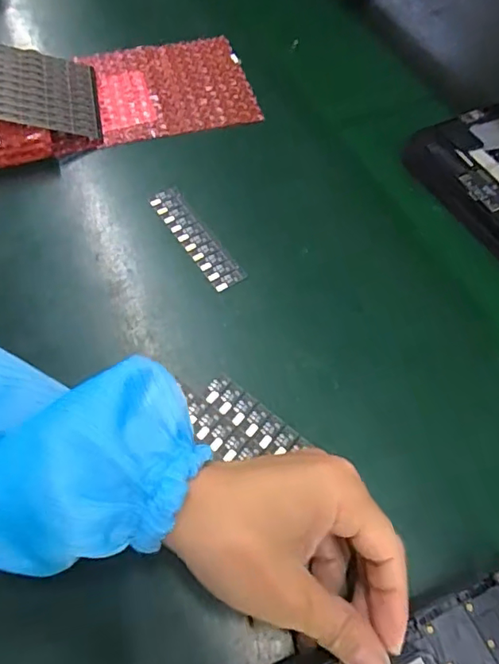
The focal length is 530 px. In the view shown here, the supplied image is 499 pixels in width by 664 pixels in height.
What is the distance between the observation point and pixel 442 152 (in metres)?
0.411

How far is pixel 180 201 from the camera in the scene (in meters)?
0.385

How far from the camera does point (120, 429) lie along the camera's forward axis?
0.742ft

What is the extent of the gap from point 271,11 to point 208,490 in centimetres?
76.2

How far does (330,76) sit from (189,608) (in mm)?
462

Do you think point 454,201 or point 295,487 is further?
point 454,201

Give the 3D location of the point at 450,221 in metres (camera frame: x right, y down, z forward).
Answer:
(0.150, -0.084, 0.404)

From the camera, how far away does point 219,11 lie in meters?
0.721

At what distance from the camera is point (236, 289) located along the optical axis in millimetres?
357

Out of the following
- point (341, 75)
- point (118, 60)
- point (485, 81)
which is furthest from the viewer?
point (485, 81)

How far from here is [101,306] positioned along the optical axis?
341 mm

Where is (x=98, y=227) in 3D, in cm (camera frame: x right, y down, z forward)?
(-11.0, -7.7, 37.0)

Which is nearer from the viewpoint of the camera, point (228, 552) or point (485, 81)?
point (228, 552)

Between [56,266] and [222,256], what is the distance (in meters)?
0.116

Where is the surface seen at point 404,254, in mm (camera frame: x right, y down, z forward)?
(117, -61, 413)

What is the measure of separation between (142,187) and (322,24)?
0.579 m

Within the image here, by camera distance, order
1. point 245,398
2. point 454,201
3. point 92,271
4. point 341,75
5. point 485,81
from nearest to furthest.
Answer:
point 245,398 < point 92,271 < point 454,201 < point 341,75 < point 485,81

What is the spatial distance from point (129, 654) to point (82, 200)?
28.9 centimetres

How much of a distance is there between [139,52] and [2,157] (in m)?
0.167

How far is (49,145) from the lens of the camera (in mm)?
384

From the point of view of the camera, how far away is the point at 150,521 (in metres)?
0.219

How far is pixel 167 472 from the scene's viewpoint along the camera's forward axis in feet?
0.741
